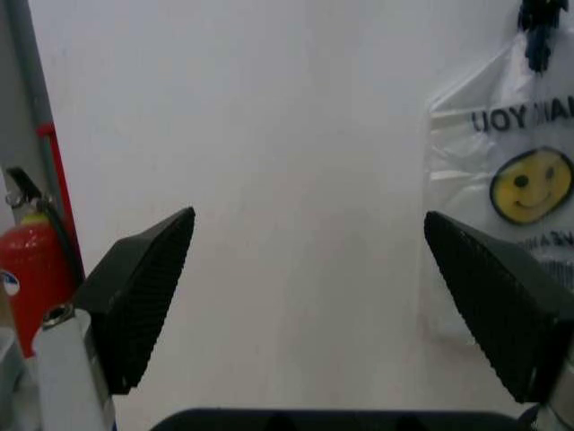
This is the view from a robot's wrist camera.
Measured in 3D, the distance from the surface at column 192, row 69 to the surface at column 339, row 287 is 15.8 inches.
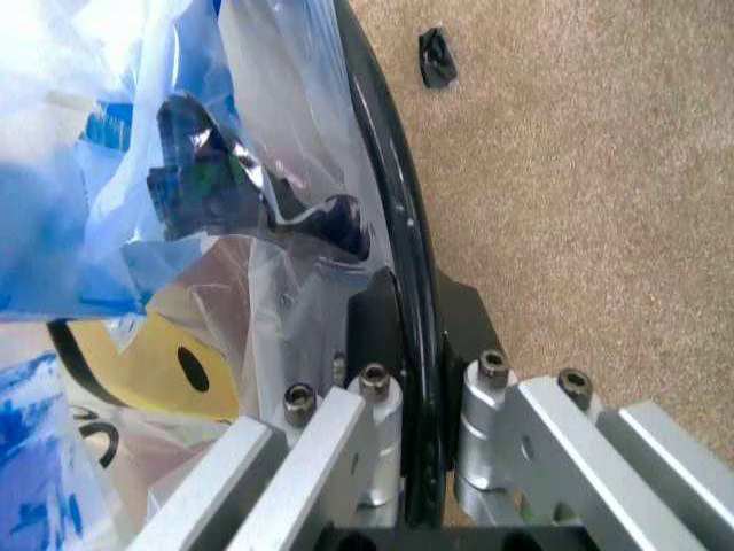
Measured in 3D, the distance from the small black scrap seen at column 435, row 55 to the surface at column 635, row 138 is 8.0 inches.
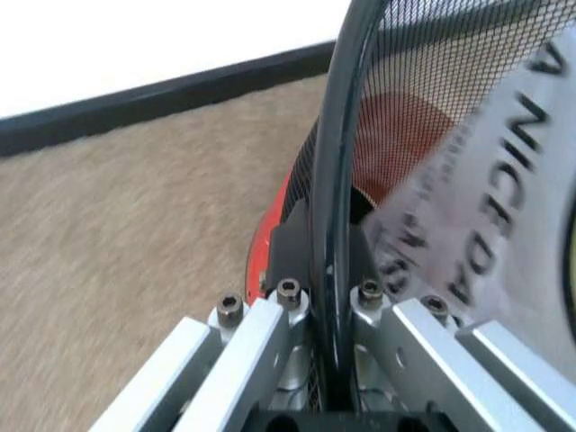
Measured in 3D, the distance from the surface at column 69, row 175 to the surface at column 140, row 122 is 3.7 inches.
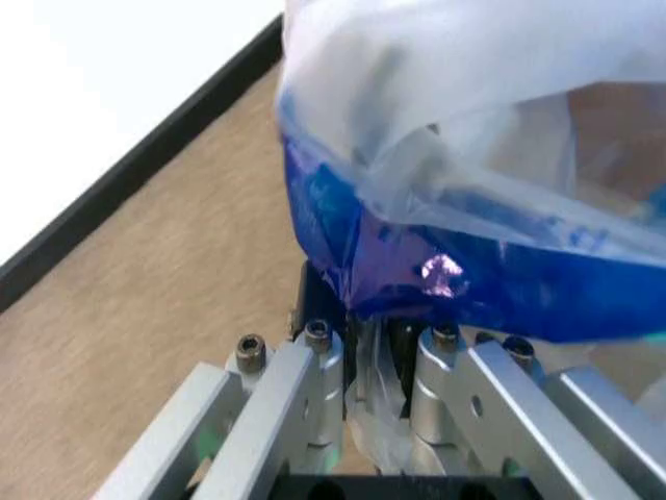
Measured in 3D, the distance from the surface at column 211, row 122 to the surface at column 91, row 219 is 7.6 inches.
